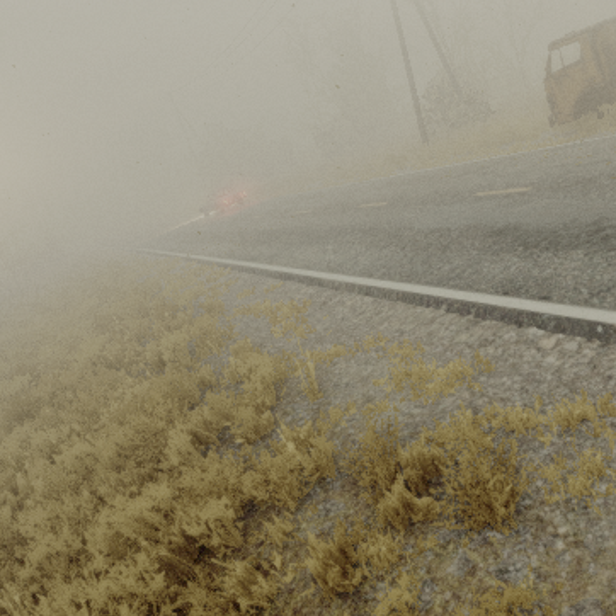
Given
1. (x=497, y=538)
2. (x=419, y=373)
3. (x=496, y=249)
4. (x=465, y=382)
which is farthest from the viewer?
(x=496, y=249)

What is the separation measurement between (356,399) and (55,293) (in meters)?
22.5

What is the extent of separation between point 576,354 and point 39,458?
6.56 m

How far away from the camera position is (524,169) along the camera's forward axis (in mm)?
11474

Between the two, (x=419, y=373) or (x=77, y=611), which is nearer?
(x=77, y=611)

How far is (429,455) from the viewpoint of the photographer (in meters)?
4.24

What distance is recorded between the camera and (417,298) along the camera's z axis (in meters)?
7.56

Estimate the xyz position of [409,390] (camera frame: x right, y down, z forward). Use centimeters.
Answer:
(105, 82, 563)

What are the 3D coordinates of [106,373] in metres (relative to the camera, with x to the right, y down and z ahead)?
(-3.67, 1.14, 10.49)

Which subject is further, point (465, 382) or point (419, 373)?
point (419, 373)

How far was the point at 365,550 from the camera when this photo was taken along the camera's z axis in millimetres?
3821

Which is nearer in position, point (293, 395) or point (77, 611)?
point (77, 611)

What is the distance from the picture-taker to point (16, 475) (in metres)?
8.00

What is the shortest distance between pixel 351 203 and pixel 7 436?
1100 centimetres

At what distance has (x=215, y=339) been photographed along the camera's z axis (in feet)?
31.0

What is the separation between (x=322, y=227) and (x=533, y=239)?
817 centimetres

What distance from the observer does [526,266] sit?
264 inches

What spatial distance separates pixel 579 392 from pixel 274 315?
5920 millimetres

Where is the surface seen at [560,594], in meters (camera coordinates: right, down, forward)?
(1.38, 1.53, 3.05)

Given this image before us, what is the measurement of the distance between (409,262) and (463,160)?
10062 millimetres

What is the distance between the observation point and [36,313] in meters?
22.8

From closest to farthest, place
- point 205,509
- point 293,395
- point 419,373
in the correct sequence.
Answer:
point 205,509 < point 419,373 < point 293,395
